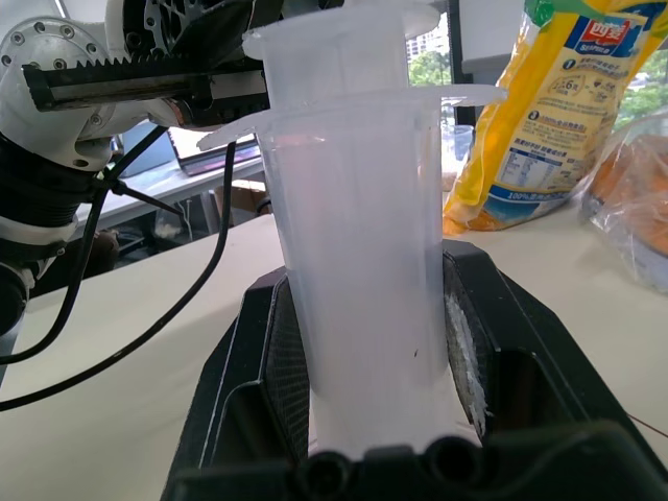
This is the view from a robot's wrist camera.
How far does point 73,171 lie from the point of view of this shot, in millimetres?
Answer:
220
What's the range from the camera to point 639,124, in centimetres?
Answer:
35.9
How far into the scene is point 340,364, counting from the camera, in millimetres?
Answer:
87
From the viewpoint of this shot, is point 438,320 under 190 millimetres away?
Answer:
Yes.
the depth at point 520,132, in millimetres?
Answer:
397
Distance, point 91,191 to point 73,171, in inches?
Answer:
0.7
